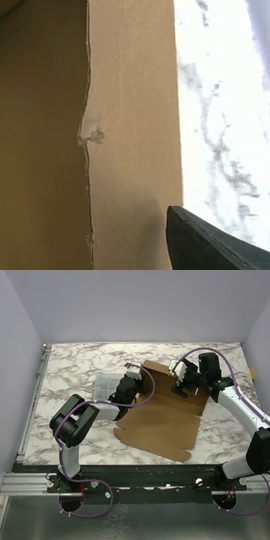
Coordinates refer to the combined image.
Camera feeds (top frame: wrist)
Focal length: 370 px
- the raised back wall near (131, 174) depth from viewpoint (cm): 15.0
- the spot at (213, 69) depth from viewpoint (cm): 45.5
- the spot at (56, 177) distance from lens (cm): 23.5
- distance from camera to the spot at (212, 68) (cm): 45.3
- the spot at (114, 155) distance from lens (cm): 14.4
